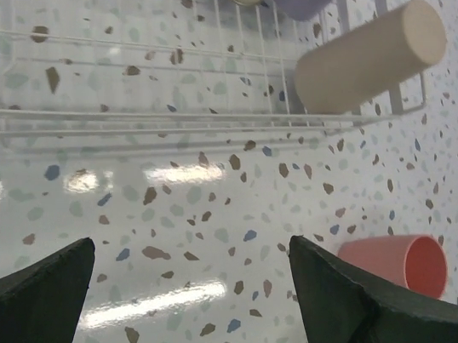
Wider than 3 centimeters? I mean the beige cup. Answer in JSON. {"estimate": true}
Estimate the true distance between the beige cup at (371, 57) and the rack at (146, 129). Use cm. Answer in JSON. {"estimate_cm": 23.1}
